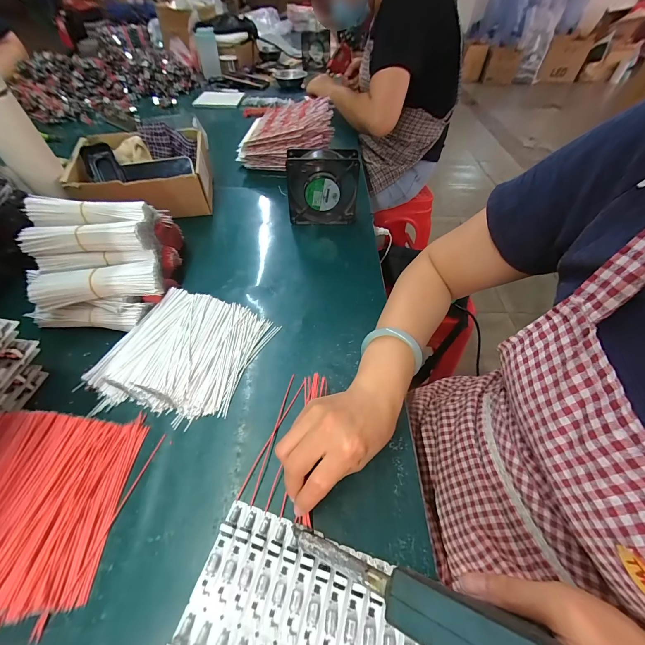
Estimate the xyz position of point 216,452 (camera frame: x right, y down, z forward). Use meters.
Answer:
(-0.111, 0.137, 0.312)

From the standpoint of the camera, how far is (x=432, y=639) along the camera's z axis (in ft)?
0.51

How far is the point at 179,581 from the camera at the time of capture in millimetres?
250

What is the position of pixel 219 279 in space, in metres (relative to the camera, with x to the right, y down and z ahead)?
(-0.165, -0.069, 0.475)

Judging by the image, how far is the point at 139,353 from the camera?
14.19 inches

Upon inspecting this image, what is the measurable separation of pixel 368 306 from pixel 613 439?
293 mm

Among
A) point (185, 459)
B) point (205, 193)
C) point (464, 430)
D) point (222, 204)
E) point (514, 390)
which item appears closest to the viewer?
point (514, 390)

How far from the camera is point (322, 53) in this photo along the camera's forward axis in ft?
4.11

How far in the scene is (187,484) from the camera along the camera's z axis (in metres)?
0.29

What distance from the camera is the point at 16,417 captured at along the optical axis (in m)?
0.30

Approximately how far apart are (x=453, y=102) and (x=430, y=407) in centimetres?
85.4

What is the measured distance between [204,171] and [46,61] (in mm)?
914

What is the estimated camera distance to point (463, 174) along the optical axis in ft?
7.22

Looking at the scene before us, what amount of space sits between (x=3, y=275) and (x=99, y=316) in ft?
0.70

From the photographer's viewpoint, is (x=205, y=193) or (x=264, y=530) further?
(x=205, y=193)

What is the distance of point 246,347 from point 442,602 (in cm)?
30.6

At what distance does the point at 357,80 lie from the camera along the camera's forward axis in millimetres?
952

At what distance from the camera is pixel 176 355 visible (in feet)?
1.17

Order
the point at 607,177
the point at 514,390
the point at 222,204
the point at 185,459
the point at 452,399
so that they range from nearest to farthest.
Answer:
the point at 607,177 → the point at 514,390 → the point at 185,459 → the point at 452,399 → the point at 222,204

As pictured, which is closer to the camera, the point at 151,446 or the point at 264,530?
the point at 264,530

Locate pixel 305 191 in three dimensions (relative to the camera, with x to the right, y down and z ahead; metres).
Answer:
(-0.029, -0.225, 0.507)

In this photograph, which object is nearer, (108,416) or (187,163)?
(108,416)

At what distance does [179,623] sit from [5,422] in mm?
260
